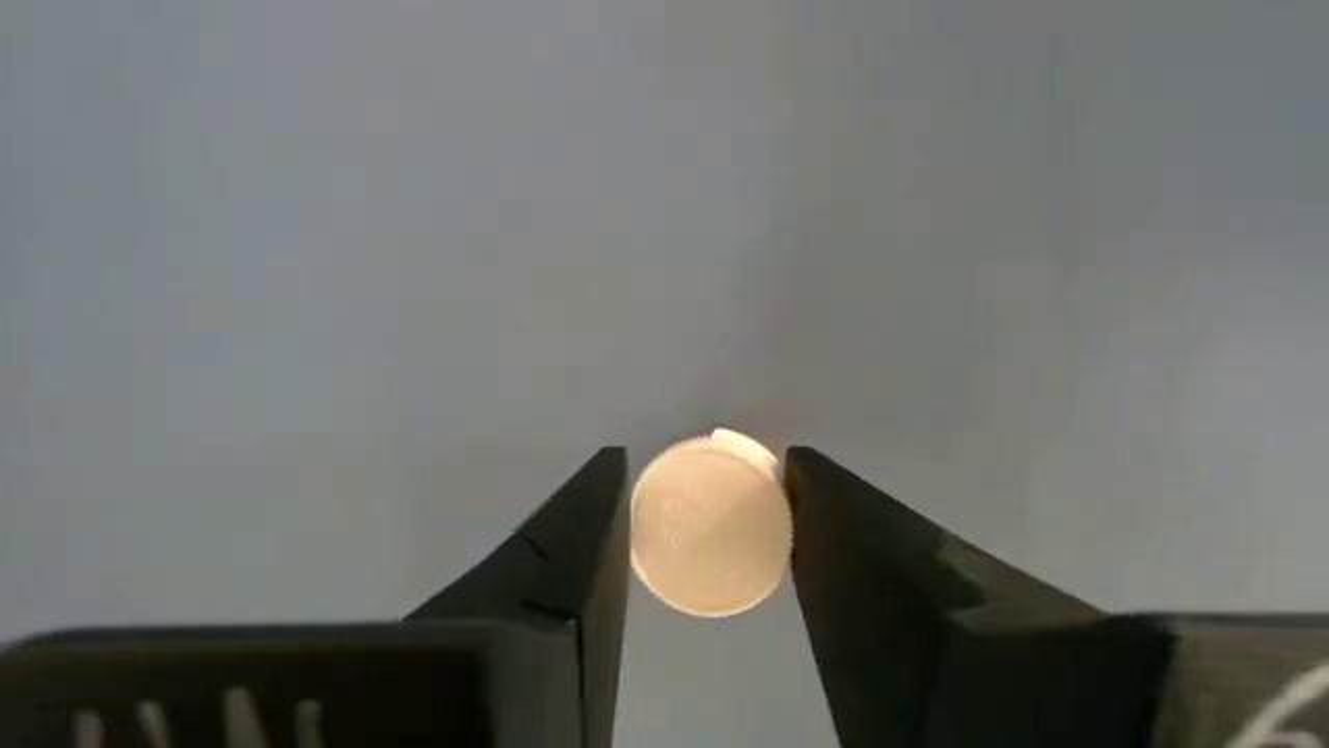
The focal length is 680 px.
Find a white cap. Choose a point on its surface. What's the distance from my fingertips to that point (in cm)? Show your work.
Where the fingertips would meet: at (725, 484), depth ≈ 10.9 cm
White cap: at (713, 520), depth ≈ 9.9 cm
Forward = object depth - fingertip depth = 9.9 - 10.9 = -1.0 cm
Right of the fingertips ≈ -0.3 cm
Down from the fingertips ≈ 0.4 cm
Distance = sqrt(forward^2 + right^2 + down^2) = sqrt((-1.0)^2 + (-0.3)^2 + 0.4^2) = 1.1 cm
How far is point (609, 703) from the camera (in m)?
0.078
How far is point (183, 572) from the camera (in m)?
0.170
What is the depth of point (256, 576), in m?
0.168
